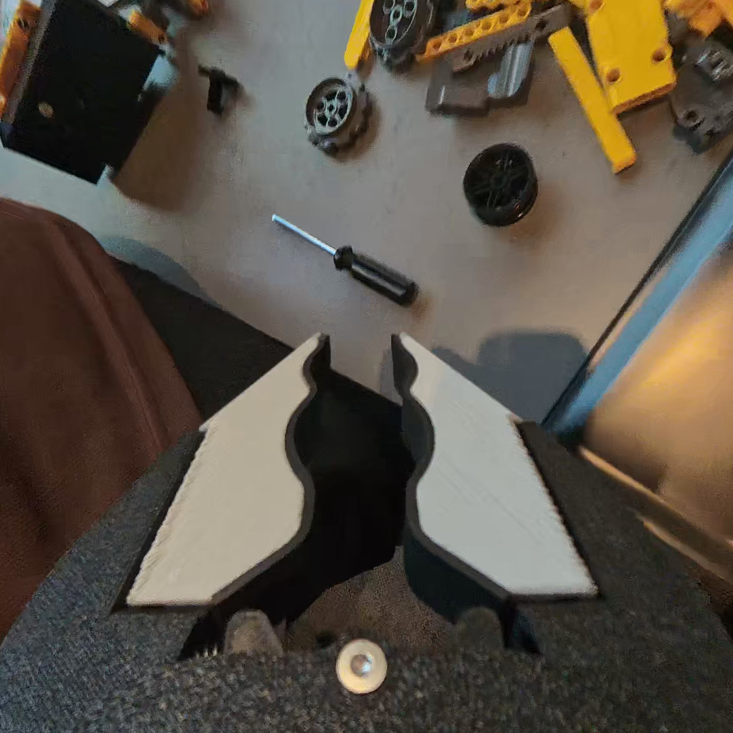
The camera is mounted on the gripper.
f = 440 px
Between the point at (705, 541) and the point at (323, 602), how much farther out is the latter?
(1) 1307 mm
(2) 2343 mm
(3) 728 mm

(3)

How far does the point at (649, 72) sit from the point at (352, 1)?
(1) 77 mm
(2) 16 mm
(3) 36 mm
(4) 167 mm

(4)

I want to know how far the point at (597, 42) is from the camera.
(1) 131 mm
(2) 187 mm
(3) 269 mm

(2)

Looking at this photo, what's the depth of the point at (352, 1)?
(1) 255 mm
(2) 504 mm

(1)

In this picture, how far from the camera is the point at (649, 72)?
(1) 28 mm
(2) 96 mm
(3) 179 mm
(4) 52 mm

(3)

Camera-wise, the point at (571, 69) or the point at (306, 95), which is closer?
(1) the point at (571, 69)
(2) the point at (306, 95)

(1)

